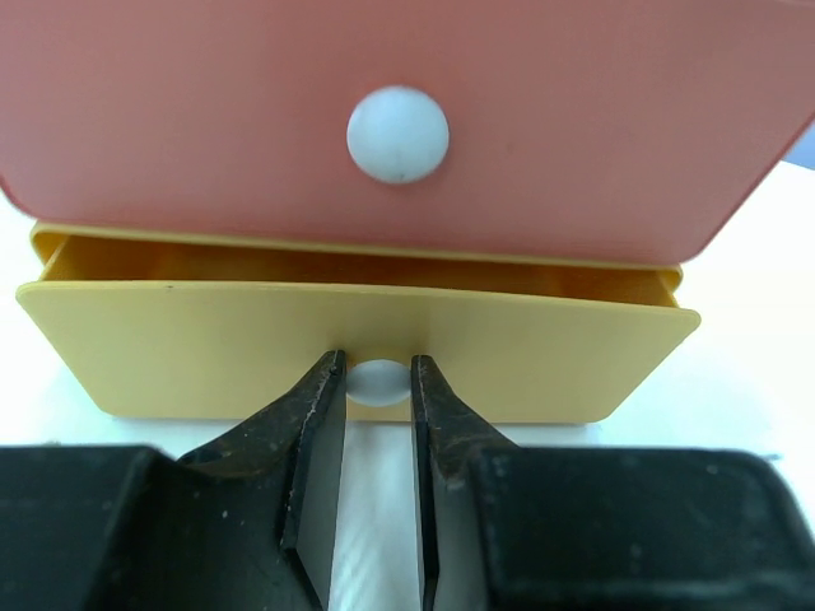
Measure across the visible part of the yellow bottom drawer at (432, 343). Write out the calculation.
True size ≈ 18.0 cm
Edge pixels: (30, 317), (663, 359)
Apparent size = √((663 − 30)² + (359 − 317)²) = 634 px
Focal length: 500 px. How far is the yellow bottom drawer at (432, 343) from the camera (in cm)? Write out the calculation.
Distance = focal length × true size ÷ apparent size = 500 × 18.0 ÷ 634 = 14.2 cm
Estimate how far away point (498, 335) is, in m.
0.143
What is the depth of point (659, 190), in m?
0.124
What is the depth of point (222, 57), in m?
0.091
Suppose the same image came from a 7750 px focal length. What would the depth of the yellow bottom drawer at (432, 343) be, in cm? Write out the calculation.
Distance = focal length × true size ÷ apparent size = 7750 × 18.0 ÷ 634 = 220.0 cm
